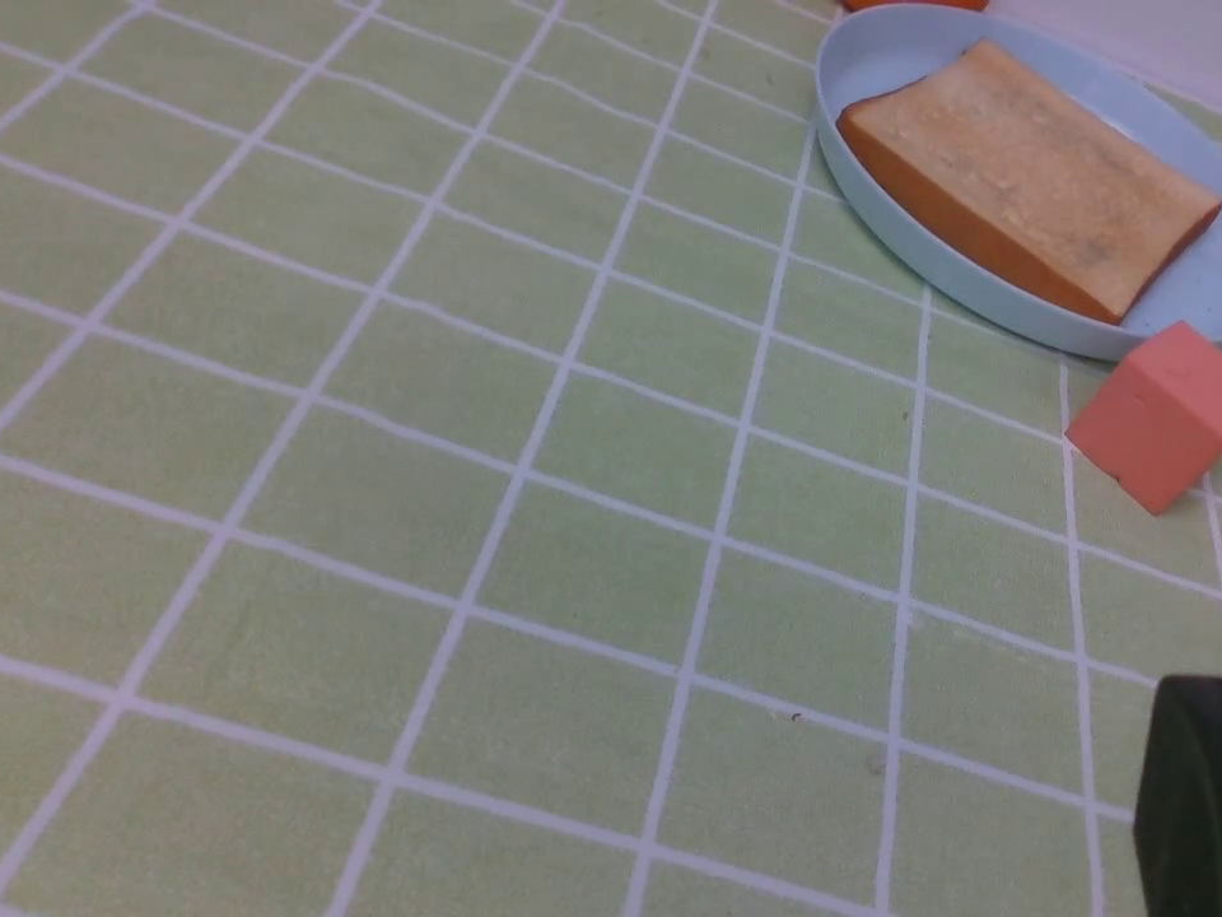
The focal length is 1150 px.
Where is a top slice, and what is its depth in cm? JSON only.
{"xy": [1026, 182], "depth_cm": 39.5}
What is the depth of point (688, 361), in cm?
30.5
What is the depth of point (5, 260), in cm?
25.0
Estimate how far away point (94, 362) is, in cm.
24.1
